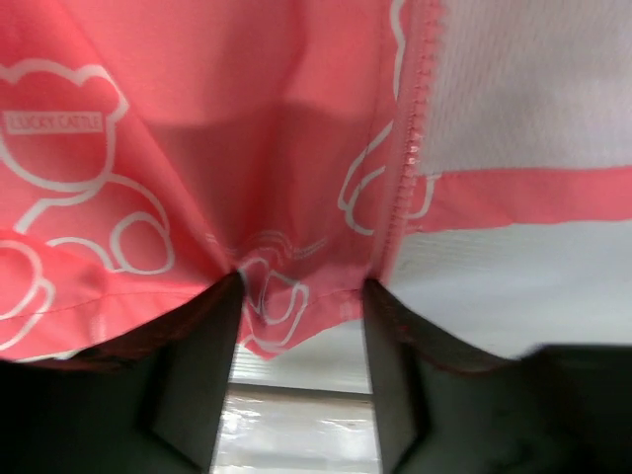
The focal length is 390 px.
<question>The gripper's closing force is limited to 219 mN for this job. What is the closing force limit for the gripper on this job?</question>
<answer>The closing force limit is 219 mN.</answer>
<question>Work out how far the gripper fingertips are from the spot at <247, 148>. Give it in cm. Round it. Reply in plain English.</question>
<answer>roughly 6 cm</answer>
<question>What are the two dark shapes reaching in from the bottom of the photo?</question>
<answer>They are the two black fingers of the gripper.</answer>
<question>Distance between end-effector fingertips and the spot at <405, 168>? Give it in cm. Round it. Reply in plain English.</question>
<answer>The spot at <405, 168> is 6 cm away.</answer>
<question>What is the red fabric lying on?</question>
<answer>The red fabric is lying on a white surface.</answer>
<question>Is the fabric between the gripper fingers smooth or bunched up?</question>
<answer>The fabric between the gripper fingers is bunched up into folds.</answer>
